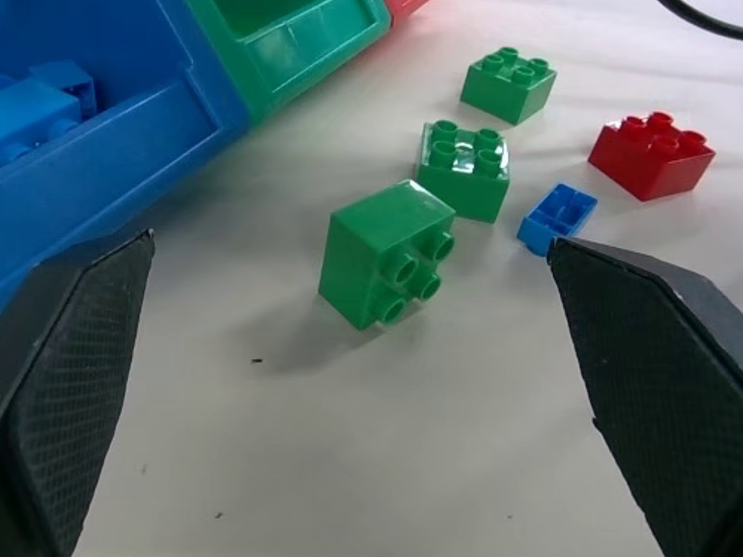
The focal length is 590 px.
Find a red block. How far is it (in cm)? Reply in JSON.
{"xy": [654, 161], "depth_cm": 22.6}
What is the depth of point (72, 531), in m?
0.069
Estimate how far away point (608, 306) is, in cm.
8.4
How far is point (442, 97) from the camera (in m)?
0.287
